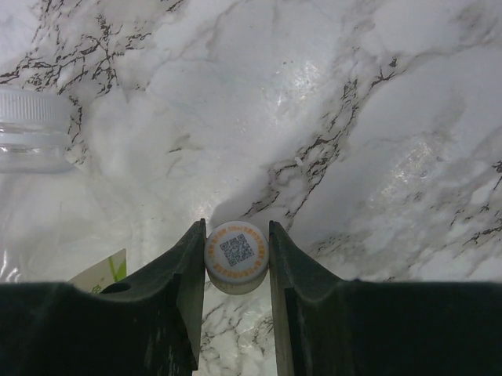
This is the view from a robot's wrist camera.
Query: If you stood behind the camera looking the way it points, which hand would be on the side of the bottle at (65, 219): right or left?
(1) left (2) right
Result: (1)
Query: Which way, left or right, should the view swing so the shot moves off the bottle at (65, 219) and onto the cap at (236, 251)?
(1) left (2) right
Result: (2)
